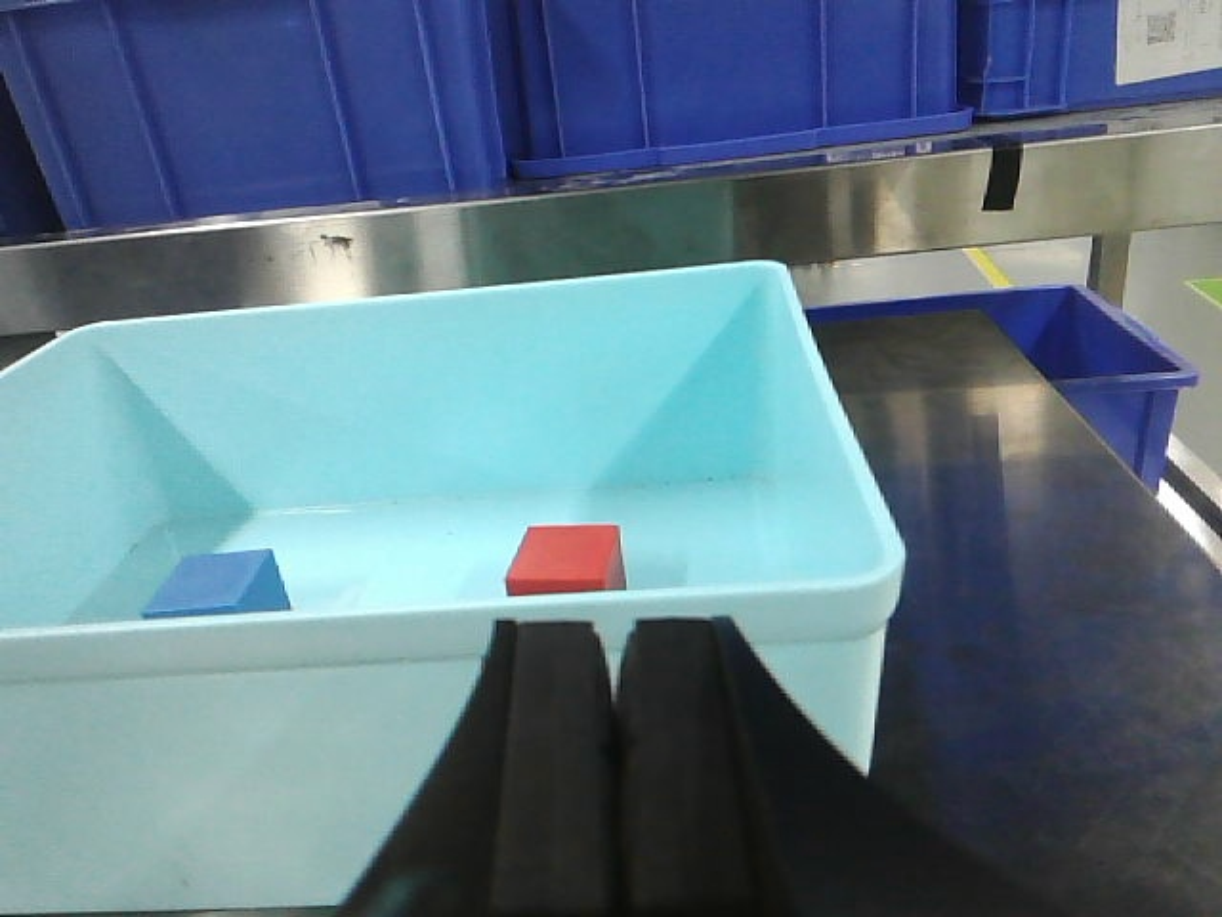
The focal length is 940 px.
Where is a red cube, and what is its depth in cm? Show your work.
Position in the image: (568, 560)
Edge pixels: (513, 561), (622, 556)
Apparent size = √((622 - 513)² + (561 - 556)²) = 109 px
True size ≈ 3.8 cm
Distance from the camera = focal length × true size / apparent size = 940 × 3.8 / 109 = 32.8 cm
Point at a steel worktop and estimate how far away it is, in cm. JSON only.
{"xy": [1032, 631], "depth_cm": 32.2}
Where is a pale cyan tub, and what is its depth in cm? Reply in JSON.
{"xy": [193, 763], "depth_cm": 22.6}
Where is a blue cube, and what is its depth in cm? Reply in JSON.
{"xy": [216, 583], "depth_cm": 33.7}
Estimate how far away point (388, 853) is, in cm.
7.7
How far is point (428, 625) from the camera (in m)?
0.204
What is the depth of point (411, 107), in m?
0.610
